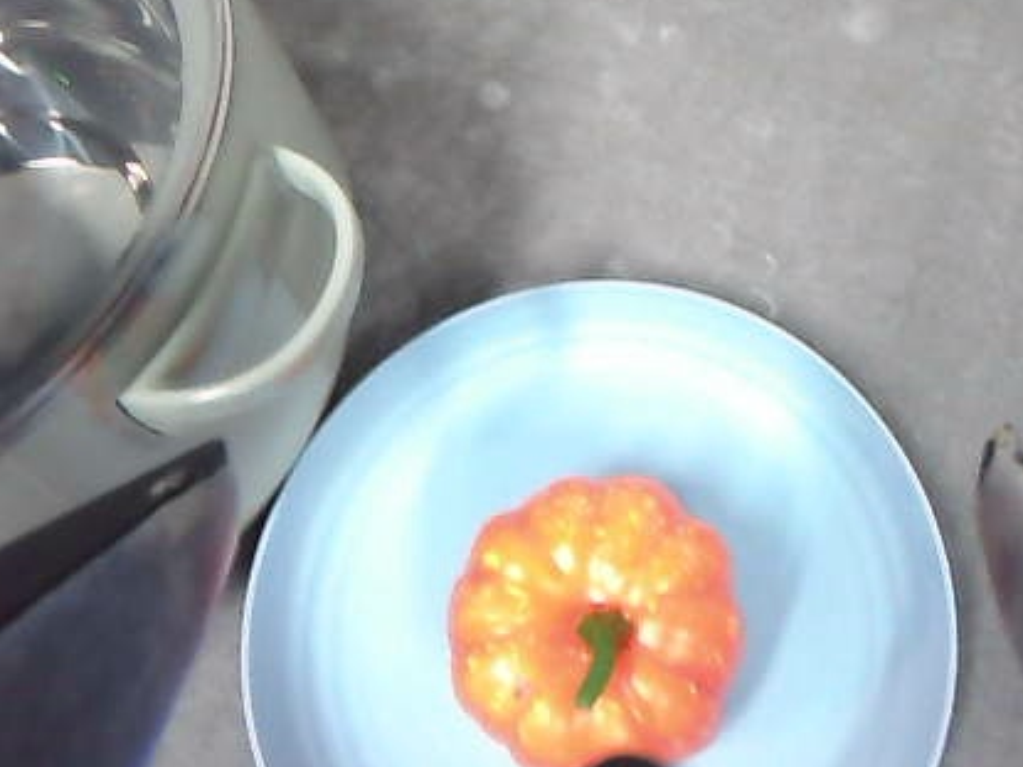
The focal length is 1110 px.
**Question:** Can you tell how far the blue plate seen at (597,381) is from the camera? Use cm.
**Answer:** 36.7 centimeters

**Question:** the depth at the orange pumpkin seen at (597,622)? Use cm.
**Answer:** 27.9 centimeters

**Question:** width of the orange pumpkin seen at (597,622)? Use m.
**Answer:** 0.074 meters

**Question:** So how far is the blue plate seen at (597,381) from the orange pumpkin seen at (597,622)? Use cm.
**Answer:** 10.2 centimeters

